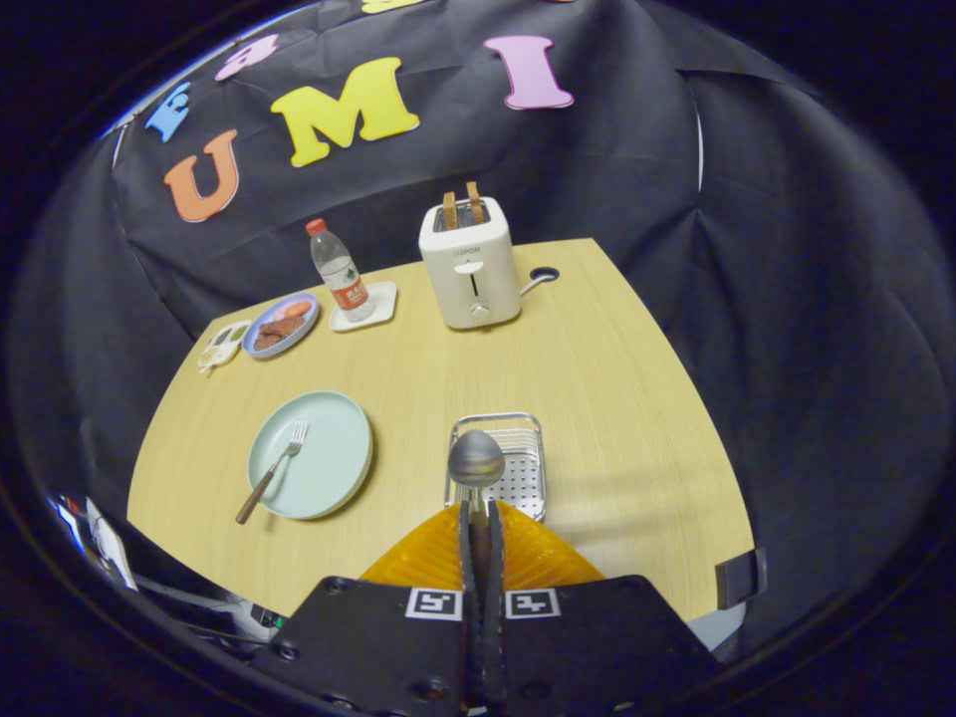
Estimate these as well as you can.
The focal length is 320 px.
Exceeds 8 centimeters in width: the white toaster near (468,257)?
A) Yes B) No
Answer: A
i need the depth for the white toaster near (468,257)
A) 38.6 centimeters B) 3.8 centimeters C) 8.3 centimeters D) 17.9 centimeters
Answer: A
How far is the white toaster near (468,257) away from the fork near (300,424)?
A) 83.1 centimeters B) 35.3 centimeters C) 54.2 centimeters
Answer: B
